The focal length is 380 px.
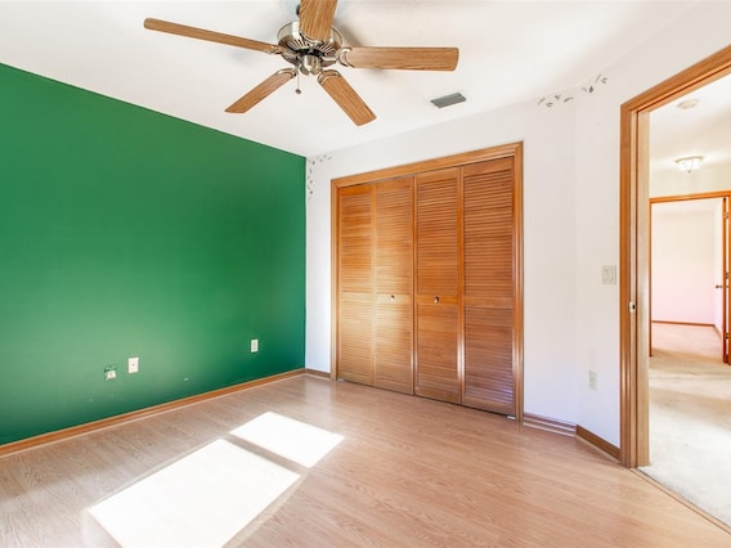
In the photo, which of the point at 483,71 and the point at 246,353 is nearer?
the point at 483,71

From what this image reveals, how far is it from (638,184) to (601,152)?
0.35 meters

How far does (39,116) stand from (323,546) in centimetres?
303

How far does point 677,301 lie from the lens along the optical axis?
7.86 meters

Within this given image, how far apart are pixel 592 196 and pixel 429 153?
1385 mm

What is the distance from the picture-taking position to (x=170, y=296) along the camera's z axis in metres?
3.06

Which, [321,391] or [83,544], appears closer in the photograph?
[83,544]

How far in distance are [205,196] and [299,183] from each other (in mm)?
1157

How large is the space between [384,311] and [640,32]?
8.79 feet

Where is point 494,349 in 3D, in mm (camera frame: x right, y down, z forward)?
(1026, 598, 3013)

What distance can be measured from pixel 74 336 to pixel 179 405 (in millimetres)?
969

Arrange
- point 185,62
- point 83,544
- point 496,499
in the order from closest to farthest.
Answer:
1. point 83,544
2. point 496,499
3. point 185,62

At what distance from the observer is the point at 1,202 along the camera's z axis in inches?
89.7

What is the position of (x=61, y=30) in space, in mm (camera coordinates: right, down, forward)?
(-1621, -1298, 1985)

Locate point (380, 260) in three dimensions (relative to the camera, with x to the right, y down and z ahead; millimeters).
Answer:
(144, -133, 3709)

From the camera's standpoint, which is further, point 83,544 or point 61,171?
point 61,171

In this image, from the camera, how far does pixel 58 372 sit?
97.5 inches

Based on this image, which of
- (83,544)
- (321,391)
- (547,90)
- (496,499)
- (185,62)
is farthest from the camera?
(321,391)

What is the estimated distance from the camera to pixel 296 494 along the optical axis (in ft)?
6.21

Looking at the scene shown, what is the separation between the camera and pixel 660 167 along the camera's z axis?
478cm

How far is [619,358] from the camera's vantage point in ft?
7.48

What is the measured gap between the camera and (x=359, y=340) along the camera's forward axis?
3869mm

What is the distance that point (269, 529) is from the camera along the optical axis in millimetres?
1633
